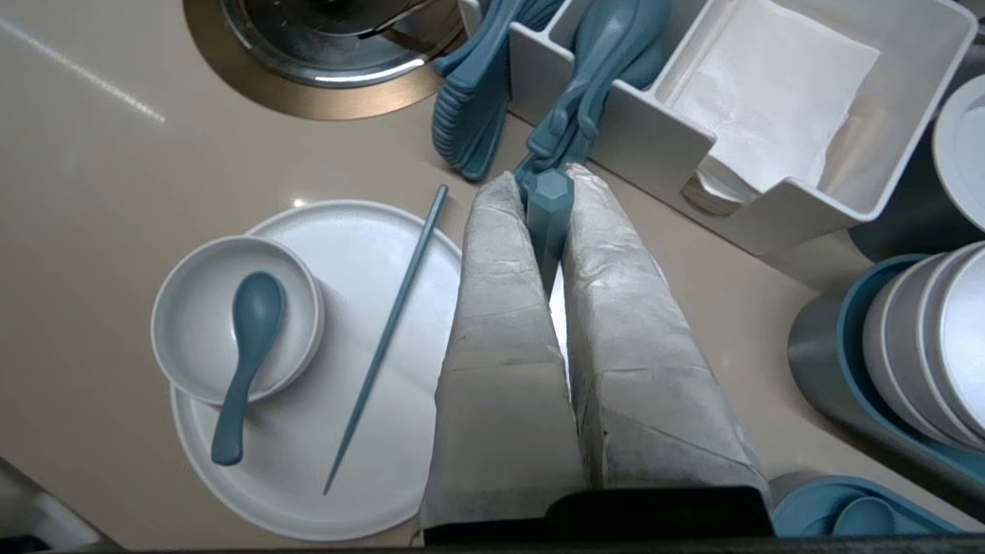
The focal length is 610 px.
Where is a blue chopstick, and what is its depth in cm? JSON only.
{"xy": [442, 191], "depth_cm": 47.7}
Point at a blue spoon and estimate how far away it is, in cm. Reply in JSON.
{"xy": [261, 295], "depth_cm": 45.1}
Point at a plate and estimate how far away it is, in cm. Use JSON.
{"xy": [354, 237], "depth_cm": 48.3}
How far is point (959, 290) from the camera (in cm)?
31.0
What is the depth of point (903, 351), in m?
0.313
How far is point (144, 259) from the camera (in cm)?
49.2
